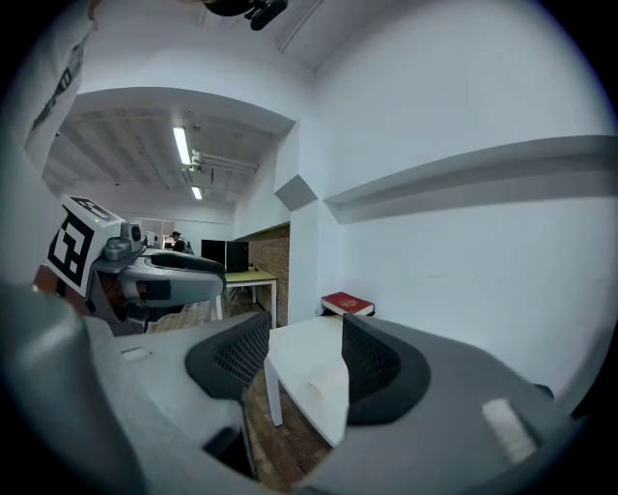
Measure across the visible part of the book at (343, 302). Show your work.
Real span ≈ 29.7 cm
Endpoints: (321, 302), (374, 304)
Apparent span = √((374 − 321)² + (304 − 302)²) = 53 px
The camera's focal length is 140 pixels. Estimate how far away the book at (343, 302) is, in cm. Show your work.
Depth = focal length × real span ÷ apparent span = 140 × 29.7 ÷ 53 = 78.5 cm
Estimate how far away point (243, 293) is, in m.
3.261
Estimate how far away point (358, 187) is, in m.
0.656
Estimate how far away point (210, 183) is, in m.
3.361
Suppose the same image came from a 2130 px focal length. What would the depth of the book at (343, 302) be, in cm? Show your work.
Depth = focal length × real span ÷ apparent span = 2130 × 29.7 ÷ 53 = 1193.6 cm
